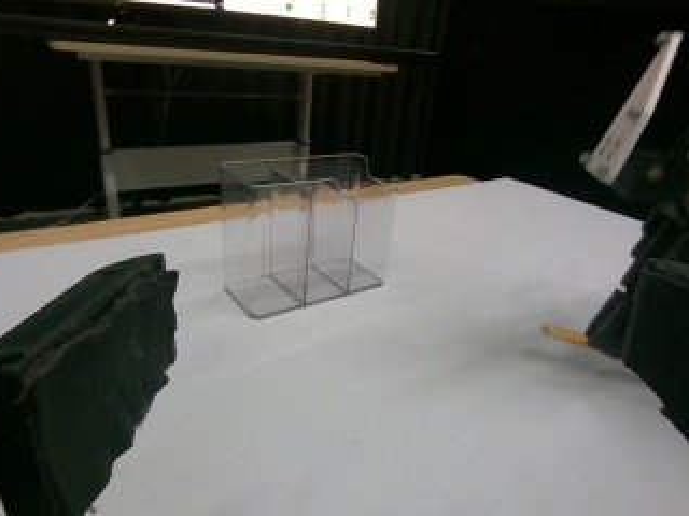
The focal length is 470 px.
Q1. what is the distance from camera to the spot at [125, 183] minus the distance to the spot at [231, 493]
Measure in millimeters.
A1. I'd say 1486 mm.

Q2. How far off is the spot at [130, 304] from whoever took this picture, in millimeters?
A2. Somewhere near 75 mm.

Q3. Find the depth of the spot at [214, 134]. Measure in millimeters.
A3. 2107 mm, roughly.

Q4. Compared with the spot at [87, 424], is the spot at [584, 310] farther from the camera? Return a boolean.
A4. true

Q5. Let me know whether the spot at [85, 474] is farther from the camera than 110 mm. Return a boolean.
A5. false

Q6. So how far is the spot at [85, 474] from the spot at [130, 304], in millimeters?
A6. I get 25 mm.

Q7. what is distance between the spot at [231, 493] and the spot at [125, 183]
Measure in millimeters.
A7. 1700 mm or so.

